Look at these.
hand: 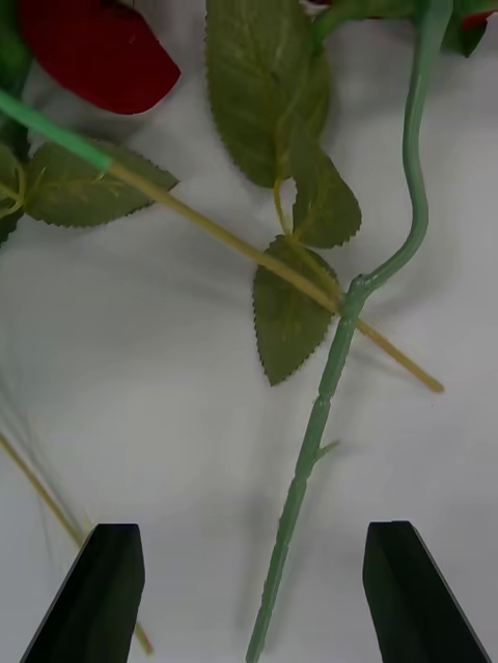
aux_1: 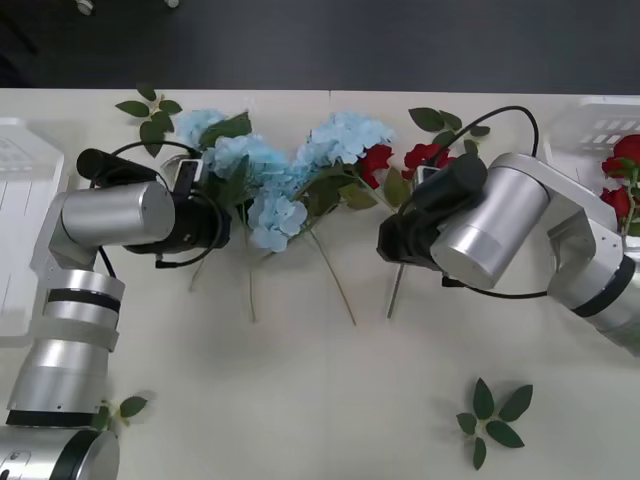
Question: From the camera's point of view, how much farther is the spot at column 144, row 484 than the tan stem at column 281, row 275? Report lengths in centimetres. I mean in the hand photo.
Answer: My estimate is 4cm.

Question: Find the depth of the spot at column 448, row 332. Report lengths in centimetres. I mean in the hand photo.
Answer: 15cm.

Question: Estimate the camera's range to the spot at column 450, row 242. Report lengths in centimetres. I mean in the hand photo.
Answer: I'd say 14cm.

